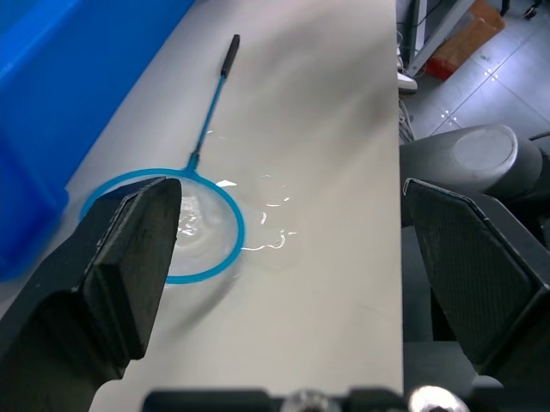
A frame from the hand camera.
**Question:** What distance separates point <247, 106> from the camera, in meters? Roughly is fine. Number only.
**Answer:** 0.22

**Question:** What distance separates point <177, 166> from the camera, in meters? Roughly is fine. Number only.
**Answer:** 0.19

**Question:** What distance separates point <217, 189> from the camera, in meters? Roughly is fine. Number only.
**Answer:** 0.18

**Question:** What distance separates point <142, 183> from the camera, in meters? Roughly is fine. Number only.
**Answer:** 0.08

